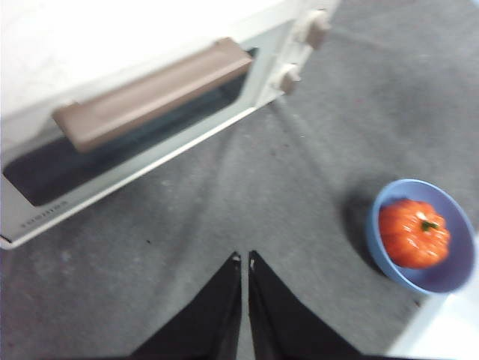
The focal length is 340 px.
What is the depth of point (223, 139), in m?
0.442
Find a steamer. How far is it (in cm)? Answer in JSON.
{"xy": [135, 112], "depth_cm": 20.5}
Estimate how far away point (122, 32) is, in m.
0.212
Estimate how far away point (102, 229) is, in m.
0.362
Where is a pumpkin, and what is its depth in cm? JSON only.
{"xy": [413, 233], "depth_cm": 39.3}
